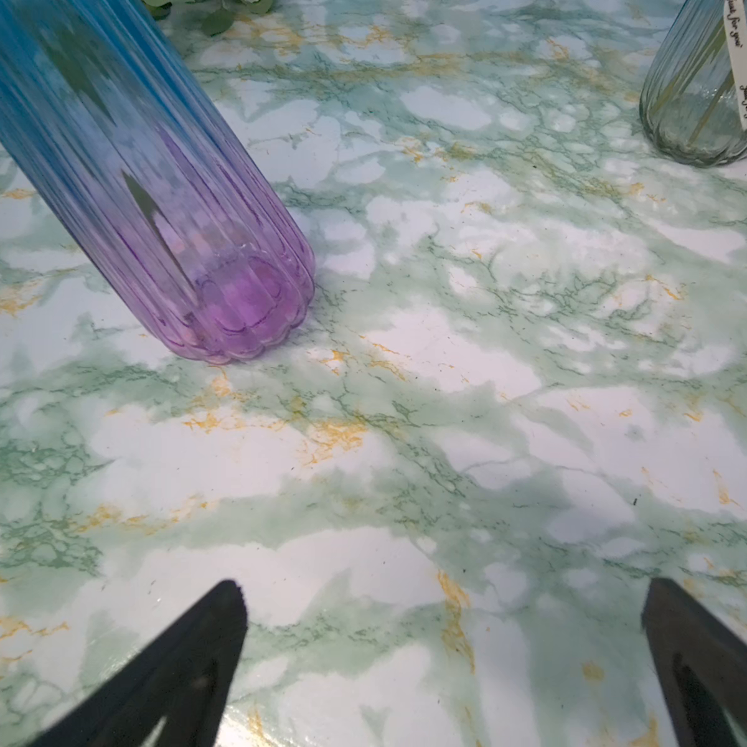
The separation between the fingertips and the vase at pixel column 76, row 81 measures 19.9 cm.
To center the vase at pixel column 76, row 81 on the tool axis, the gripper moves 12.8 cm to the left and 10.6 cm up.
